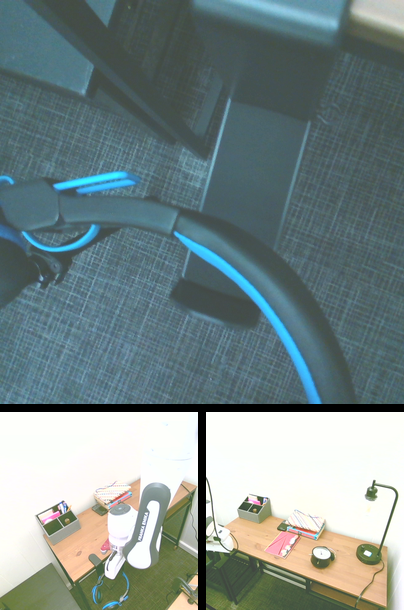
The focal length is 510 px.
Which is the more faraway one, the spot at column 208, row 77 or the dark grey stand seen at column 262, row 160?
The spot at column 208, row 77

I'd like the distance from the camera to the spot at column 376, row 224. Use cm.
83.7 cm

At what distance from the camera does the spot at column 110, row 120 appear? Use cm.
90.1 cm

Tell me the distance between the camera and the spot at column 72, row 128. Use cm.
91.2 cm

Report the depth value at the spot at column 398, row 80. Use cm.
83.8 cm

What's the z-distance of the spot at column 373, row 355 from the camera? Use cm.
83.9 cm

